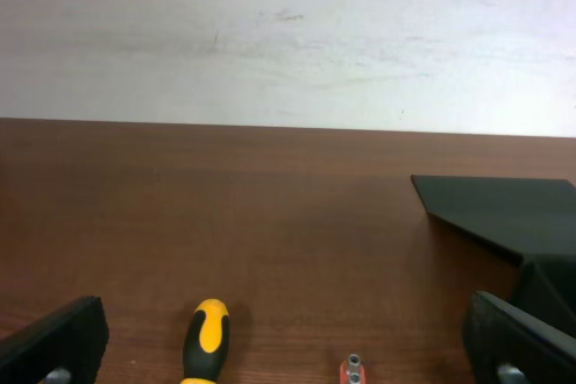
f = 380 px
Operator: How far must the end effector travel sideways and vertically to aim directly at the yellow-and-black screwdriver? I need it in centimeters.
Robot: 5.2 to the left, 13.0 down
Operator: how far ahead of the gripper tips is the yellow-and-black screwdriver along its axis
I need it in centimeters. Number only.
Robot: 10.6
